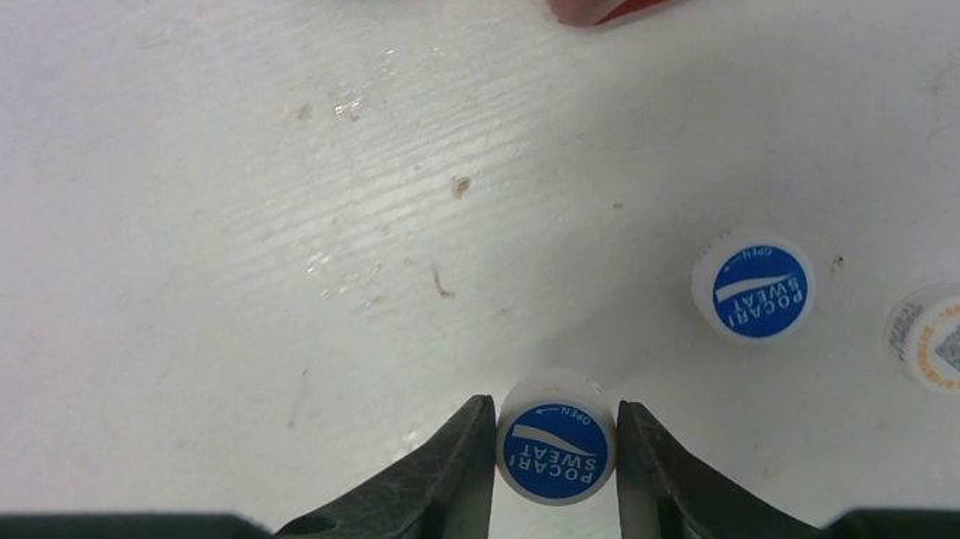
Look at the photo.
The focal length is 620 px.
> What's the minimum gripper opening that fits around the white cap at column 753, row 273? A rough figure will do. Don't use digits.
three centimetres
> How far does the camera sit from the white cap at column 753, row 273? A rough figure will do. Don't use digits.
sixteen centimetres
